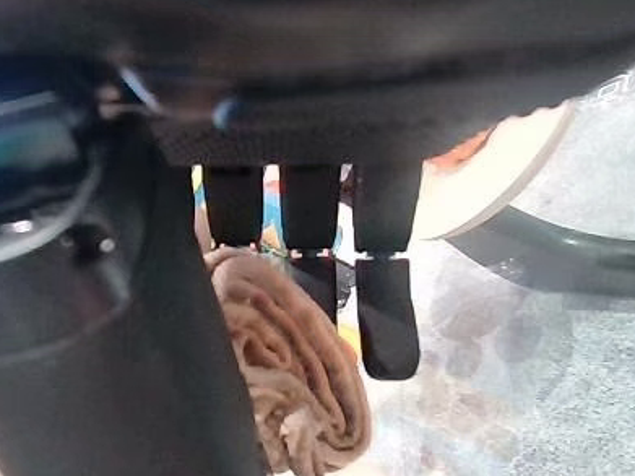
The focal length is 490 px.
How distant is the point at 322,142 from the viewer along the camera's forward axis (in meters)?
0.064

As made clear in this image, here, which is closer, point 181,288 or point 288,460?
point 181,288

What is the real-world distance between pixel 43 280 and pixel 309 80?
37 mm

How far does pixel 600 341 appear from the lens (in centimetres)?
66.1

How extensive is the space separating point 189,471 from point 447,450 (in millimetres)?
770

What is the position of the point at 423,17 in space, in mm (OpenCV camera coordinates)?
(10, -20, 50)

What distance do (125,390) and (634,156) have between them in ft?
2.851

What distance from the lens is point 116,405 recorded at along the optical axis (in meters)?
0.062

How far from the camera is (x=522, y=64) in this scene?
56mm

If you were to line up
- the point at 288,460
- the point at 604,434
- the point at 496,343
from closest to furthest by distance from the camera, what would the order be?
1. the point at 288,460
2. the point at 604,434
3. the point at 496,343

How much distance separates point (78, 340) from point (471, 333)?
0.851 meters

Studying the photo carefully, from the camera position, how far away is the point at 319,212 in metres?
0.137

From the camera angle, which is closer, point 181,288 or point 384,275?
point 181,288

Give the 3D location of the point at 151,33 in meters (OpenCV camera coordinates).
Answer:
(-0.016, -0.020, 0.049)

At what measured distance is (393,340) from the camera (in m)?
0.131

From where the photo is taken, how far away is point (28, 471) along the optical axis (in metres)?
0.063

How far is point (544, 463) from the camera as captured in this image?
0.615 m

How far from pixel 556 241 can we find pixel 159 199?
0.623 metres

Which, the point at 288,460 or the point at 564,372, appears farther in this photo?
the point at 564,372

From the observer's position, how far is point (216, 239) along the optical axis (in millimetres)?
139

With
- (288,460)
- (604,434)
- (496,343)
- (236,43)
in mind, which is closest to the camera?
(236,43)

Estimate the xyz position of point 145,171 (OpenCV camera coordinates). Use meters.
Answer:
(-0.022, -0.008, 0.062)

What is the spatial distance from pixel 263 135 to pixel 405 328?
8.6 centimetres
